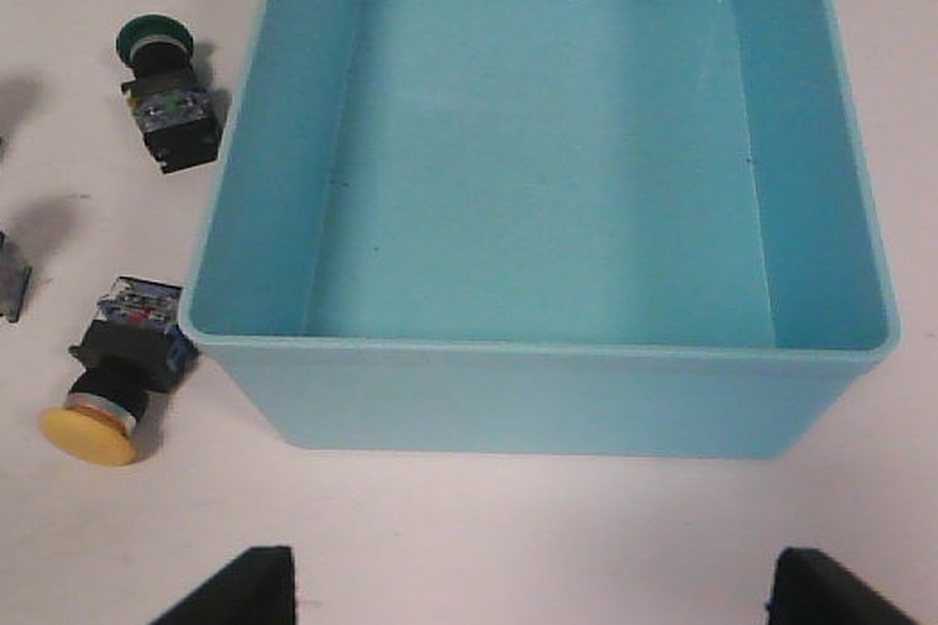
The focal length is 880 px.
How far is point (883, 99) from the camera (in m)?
0.481
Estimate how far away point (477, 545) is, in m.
0.360
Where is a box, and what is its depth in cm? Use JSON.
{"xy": [520, 222], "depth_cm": 43.3}
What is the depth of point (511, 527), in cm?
36.4
